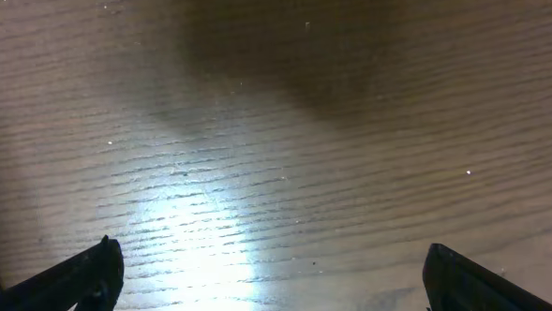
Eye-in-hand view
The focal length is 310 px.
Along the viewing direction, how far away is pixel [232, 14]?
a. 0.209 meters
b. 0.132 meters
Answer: b
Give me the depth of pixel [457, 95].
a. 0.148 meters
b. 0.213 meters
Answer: a
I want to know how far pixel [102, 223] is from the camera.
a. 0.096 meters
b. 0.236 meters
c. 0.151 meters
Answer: c
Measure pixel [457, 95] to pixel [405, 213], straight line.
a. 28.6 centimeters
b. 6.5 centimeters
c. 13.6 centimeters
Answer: b
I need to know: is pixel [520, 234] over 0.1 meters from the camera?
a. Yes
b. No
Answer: a
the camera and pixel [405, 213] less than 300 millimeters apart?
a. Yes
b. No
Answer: a
